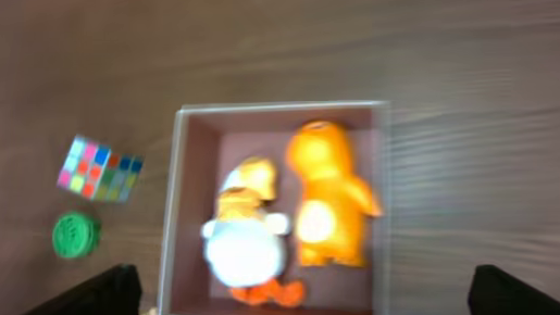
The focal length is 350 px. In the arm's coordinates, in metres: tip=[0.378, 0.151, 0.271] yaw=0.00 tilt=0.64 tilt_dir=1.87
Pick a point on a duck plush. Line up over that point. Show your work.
Duck plush: at (245, 246)
Where the gripper would land: (354, 240)
Offset right in the picture ≈ -0.099 m
Offset up in the picture ≈ -0.006 m
Picture right, in the arm's axes = (cos(yaw), sin(yaw)) = (cos(0.00), sin(0.00)) = (1.000, 0.000)
Picture up, in the arm's axes = (-sin(yaw), cos(yaw)) = (0.000, 1.000)
Move = offset right × picture right + offset up × picture up = -0.099 × (1.000, 0.000) + (-0.006) × (0.000, 1.000) = (-0.099, -0.006) m
New position = tip + move = (0.378, 0.151) + (-0.099, -0.006) = (0.279, 0.145) m
Length of the move = √((-0.099)² + (-0.006)²) = 0.099 m
Lined up to begin with (within 0.02 m)? 0.099 ≥ 0.02, so no
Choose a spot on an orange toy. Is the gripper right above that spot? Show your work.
Orange toy: at (337, 202)
Where the gripper would land: (354, 240)
Offset right in the picture ≈ -0.014 m
Offset up in the picture ≈ 0.033 m
Picture right, in the arm's axes = (cos(yaw), sin(yaw)) = (cos(0.00), sin(0.00)) = (1.000, 0.000)
Picture up, in the arm's axes = (-sin(yaw), cos(yaw)) = (0.000, 1.000)
Move = offset right × picture right + offset up × picture up = -0.014 × (1.000, 0.000) + 0.033 × (0.000, 1.000) = (-0.014, 0.033) m
New position = tip + move = (0.378, 0.151) + (-0.014, 0.033) = (0.364, 0.184) m
Length of the move = √((-0.014)² + 0.033²) = 0.036 m
Lined up (within 0.02 m)? 0.036 ≥ 0.02, so no
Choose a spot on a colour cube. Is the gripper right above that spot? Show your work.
Colour cube: at (100, 172)
Where the gripper would land: (354, 240)
Offset right in the picture ≈ -0.280 m
Offset up in the picture ≈ 0.067 m
Picture right, in the arm's axes = (cos(yaw), sin(yaw)) = (cos(0.00), sin(0.00)) = (1.000, 0.000)
Picture up, in the arm's axes = (-sin(yaw), cos(yaw)) = (0.000, 1.000)
Move = offset right × picture right + offset up × picture up = -0.280 × (1.000, 0.000) + 0.067 × (0.000, 1.000) = (-0.280, 0.067) m
New position = tip + move = (0.378, 0.151) + (-0.280, 0.067) = (0.098, 0.218) m
Length of the move = √((-0.280)² + 0.067²) = 0.288 m
Lined up (within 0.02 m)? 0.288 ≥ 0.02, so no
